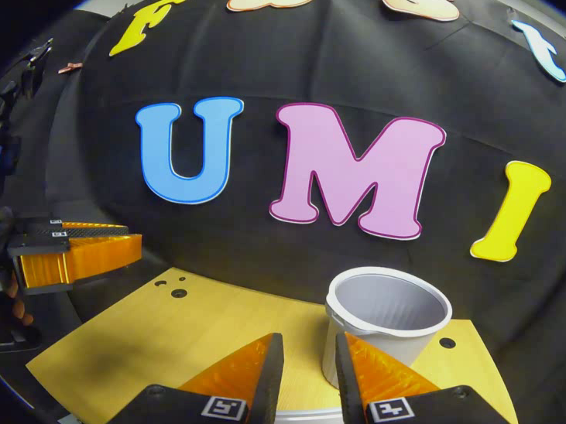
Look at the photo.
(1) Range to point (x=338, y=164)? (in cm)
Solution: The z-distance from the camera to point (x=338, y=164) is 52.2 cm.
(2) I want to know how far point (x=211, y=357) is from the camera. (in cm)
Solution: Measured from the camera, point (x=211, y=357) is 43.6 cm away.
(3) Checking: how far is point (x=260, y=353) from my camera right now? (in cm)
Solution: The depth of point (x=260, y=353) is 11.4 cm.
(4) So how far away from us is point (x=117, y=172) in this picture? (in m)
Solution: Point (x=117, y=172) appears at a camera distance of 0.675 m.
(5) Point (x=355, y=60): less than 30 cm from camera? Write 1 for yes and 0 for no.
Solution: 0
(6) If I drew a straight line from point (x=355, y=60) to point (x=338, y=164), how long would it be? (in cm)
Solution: The estimated distance from point (x=338, y=164) to point (x=355, y=60) is 27.7 cm.
